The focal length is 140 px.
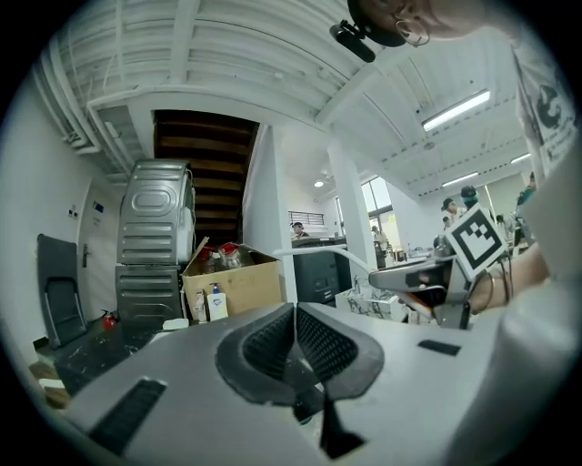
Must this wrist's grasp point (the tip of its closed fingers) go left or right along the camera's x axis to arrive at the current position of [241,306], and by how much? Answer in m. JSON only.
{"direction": "left", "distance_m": 0.294}

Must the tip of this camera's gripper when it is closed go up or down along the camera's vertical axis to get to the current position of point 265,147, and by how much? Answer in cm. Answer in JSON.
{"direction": "up", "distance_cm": 111.3}

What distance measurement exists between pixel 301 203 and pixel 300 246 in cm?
550.5

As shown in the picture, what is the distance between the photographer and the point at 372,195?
602.0 cm

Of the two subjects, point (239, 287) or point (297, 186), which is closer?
point (239, 287)

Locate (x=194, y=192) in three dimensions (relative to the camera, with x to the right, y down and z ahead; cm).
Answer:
(-108.6, -44.8, 129.9)

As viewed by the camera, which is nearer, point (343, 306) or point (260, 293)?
point (260, 293)

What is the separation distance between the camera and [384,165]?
2511 millimetres

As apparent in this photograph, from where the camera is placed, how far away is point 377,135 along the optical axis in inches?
70.21

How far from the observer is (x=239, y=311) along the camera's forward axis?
0.687 metres

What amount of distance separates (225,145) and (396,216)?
256.43 inches

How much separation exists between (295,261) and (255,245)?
69.9 cm

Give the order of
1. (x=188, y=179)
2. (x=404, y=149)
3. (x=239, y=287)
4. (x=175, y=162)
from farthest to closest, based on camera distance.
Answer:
(x=404, y=149), (x=188, y=179), (x=175, y=162), (x=239, y=287)

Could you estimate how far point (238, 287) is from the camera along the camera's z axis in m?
0.696

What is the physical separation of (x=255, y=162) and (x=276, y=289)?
1.949 meters

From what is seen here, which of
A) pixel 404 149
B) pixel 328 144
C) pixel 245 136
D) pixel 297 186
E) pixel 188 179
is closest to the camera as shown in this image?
pixel 188 179

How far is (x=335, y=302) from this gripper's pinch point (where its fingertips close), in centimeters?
153.7

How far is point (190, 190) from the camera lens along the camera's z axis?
1123 mm

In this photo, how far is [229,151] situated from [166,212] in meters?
1.195

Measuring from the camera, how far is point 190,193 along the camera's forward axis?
1.137 m

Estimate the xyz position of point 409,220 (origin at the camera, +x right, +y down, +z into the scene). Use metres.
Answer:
(4.834, -0.499, 4.618)

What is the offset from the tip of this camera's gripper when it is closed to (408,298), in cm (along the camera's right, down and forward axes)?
(14.9, 3.6, 3.1)

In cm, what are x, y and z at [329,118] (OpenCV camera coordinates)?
(46.1, -140.5, 136.8)

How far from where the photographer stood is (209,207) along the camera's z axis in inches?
83.57

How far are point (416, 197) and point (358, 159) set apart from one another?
4036 mm

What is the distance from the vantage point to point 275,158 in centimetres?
129.5

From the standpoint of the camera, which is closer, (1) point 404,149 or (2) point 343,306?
(2) point 343,306
